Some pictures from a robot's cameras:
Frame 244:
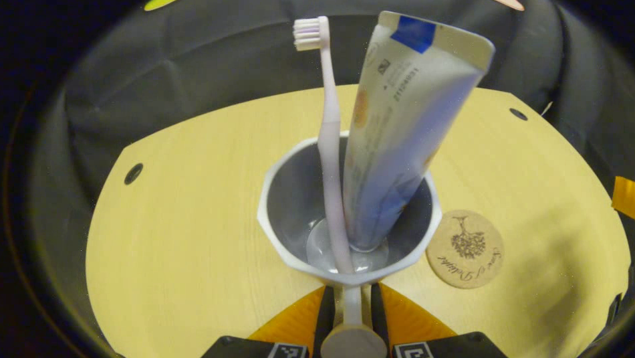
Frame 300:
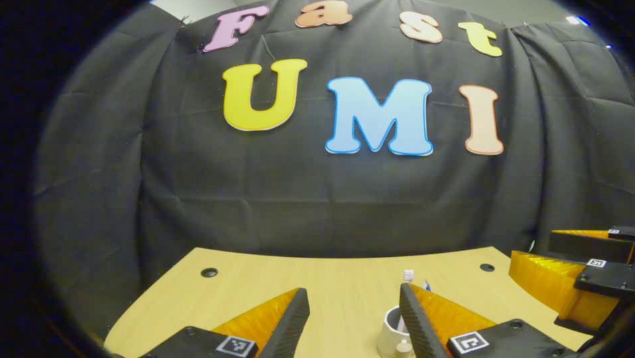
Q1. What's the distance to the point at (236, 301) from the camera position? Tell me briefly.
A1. 409 millimetres, roughly.

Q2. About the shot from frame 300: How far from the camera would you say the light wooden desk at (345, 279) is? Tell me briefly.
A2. 515 millimetres, roughly.

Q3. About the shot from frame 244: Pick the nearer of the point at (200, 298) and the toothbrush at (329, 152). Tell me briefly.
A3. Looks like the toothbrush at (329, 152).

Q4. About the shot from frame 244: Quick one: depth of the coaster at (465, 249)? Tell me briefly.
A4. It's about 147 millimetres away.

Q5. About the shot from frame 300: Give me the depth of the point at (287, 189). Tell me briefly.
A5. Depth: 682 millimetres.

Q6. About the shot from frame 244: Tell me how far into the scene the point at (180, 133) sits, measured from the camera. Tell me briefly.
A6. It's 367 millimetres away.

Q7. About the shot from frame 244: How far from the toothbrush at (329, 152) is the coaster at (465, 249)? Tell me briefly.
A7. Straight line: 158 millimetres.

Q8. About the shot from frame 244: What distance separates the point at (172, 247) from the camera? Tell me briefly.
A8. Depth: 190 millimetres.

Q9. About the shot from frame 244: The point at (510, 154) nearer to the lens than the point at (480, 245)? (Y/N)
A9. N

